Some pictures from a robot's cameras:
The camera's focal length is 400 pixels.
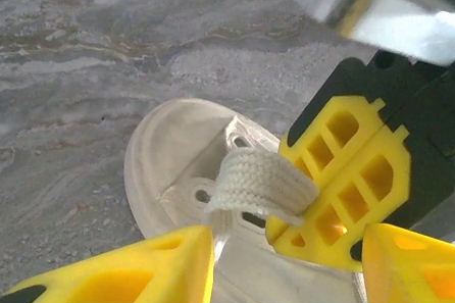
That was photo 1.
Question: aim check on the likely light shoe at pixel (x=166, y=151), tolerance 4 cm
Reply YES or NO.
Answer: NO

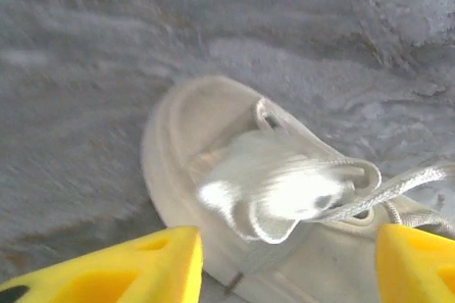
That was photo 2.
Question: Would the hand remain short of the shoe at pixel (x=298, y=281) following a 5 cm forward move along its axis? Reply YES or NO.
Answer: YES

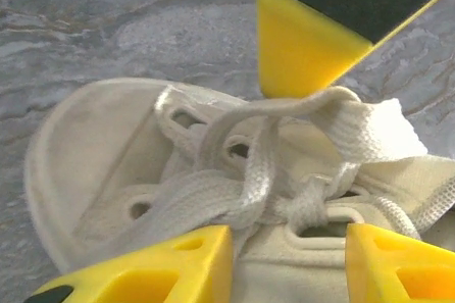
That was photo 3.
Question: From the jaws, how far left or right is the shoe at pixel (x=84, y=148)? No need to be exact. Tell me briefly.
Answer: Around 8 cm left.

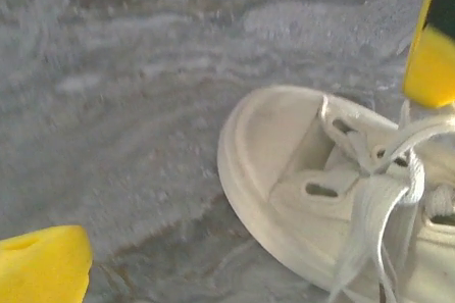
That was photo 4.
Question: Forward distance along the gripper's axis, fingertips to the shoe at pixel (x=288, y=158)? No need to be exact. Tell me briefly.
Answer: Something like 11 cm.

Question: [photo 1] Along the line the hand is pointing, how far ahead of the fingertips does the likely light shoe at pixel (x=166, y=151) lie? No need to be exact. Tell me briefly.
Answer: 13 cm from the fingertips.

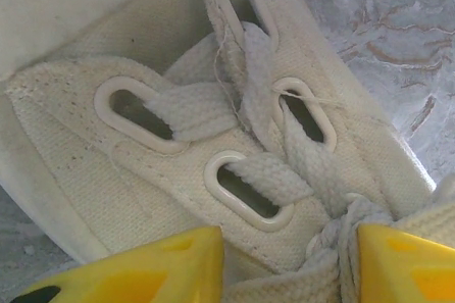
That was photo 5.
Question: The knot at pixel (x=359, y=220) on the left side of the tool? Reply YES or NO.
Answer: NO

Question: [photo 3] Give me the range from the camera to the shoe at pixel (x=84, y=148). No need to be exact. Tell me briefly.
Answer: It's roughly 15 cm from the lens.

